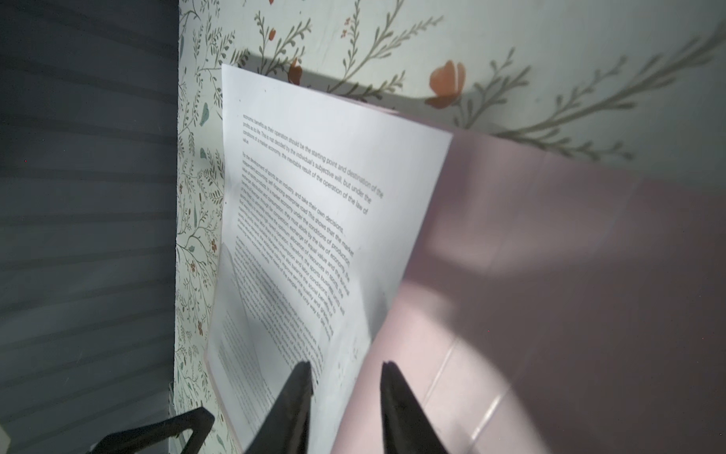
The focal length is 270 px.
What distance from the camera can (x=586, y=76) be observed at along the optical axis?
0.08 metres

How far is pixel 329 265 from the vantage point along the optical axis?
151 mm

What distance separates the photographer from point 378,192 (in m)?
0.12

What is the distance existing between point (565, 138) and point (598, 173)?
12mm

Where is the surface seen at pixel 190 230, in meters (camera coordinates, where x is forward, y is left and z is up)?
(0.340, 0.230, -0.004)

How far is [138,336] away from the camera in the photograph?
17.47 inches

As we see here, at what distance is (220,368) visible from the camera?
0.29 m

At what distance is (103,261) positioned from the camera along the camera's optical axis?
14.79 inches

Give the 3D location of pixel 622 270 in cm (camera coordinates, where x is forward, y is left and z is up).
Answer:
(7.3, -6.7, -1.0)

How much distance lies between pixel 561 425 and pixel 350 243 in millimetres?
98

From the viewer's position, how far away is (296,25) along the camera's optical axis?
0.529 feet

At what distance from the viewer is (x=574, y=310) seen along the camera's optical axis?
0.08m

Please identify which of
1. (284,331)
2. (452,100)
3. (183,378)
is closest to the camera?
(452,100)

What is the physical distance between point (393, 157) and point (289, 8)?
128 mm

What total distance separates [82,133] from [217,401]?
361 mm

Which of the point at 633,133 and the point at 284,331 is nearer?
the point at 633,133

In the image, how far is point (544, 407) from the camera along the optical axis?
0.09 m

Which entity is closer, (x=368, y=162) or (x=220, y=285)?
(x=368, y=162)

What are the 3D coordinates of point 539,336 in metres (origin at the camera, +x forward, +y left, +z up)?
(0.087, -0.054, -0.032)

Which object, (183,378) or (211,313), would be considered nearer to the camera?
(211,313)

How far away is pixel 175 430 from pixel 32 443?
1.521 ft

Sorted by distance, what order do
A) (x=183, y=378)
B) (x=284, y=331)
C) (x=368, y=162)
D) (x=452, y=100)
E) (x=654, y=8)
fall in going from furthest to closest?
(x=183, y=378)
(x=284, y=331)
(x=368, y=162)
(x=452, y=100)
(x=654, y=8)

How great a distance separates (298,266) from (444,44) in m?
0.14
